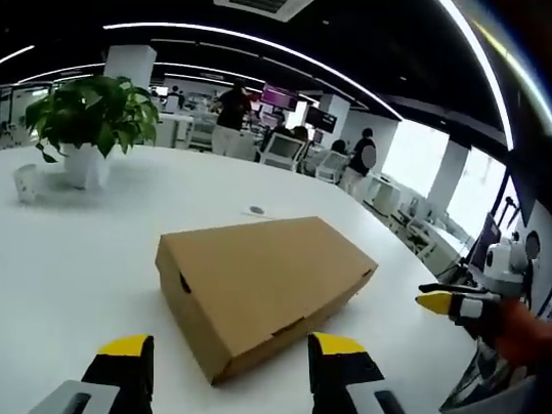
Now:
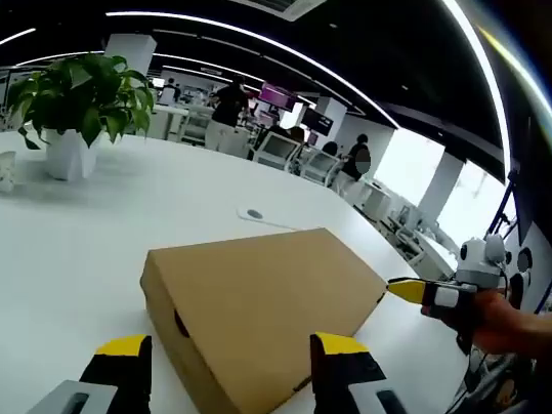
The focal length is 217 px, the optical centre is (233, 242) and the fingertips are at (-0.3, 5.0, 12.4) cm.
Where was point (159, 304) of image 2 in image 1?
[168, 275]
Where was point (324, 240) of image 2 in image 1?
[315, 226]
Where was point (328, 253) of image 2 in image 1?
[319, 237]
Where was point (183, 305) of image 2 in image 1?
[191, 277]
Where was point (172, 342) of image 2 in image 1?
[178, 304]
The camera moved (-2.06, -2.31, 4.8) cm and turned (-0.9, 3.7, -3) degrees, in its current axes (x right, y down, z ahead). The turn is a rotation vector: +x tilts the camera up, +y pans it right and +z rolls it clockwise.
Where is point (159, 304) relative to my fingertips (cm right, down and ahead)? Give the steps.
Match in image 1: (168, 275)
Lens distortion: too large to triangulate
Depth ≈ 17.1 cm
Right of the camera ≈ -6.3 cm
Down from the camera ≈ 5.3 cm
Offset = (right, down, depth) − fingertips = (-6.3, 5.3, 17.1) − (-0.3, 5.0, 12.4) = (-6.0, 0.3, 4.7) cm
Is that point where the fingertips would close? no
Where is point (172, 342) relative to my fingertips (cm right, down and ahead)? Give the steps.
Match in image 1: (178, 304)
Lens distortion: too large to triangulate
Depth ≈ 16.2 cm
Right of the camera ≈ -5.0 cm
Down from the camera ≈ 8.3 cm
Offset = (right, down, depth) − fingertips = (-5.0, 8.3, 16.2) − (-0.3, 5.0, 12.4) = (-4.7, 3.3, 3.8) cm
Is that point where the fingertips would close? no
